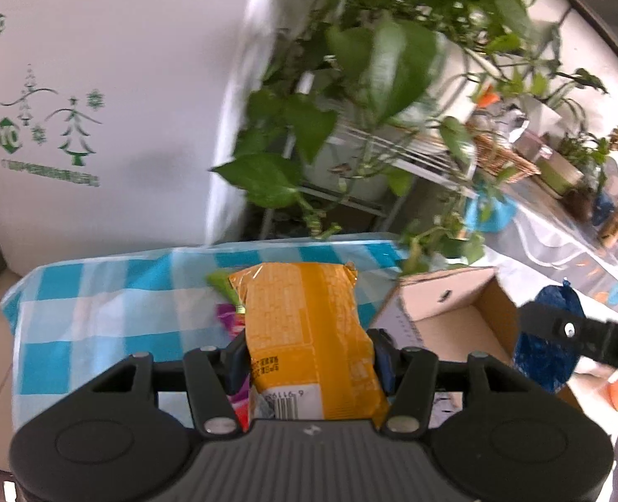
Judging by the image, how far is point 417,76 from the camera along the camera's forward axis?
0.195 metres

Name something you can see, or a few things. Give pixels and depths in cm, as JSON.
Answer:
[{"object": "blue-and-white checked tablecloth", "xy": [99, 315], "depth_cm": 24.7}, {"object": "white appliance", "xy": [107, 107], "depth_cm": 24.6}, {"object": "blue pack", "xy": [547, 363], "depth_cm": 12.4}, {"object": "purple pack", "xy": [228, 317], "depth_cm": 27.4}, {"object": "box", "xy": [453, 310], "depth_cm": 37.3}, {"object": "green pack", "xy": [220, 279], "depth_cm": 31.7}]

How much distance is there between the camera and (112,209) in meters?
0.333

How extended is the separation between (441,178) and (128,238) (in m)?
0.396

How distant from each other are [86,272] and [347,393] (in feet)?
1.049

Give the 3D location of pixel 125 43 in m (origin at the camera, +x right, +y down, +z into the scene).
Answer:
(-0.172, -0.197, 0.204)

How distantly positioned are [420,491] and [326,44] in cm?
41.2

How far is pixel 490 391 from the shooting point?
68 millimetres

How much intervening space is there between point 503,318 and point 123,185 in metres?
0.507

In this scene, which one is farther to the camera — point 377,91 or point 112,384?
point 377,91

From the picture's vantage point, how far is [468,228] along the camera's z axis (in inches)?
18.08

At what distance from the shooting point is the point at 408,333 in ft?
0.847

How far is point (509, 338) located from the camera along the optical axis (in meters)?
0.338

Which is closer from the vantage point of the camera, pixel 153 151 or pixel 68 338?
pixel 68 338

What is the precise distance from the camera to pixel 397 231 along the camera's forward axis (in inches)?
24.15

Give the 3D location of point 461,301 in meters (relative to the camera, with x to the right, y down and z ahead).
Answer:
(0.200, 0.065, 0.369)

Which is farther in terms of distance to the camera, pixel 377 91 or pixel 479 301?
pixel 479 301

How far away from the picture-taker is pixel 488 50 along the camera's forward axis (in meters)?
0.307
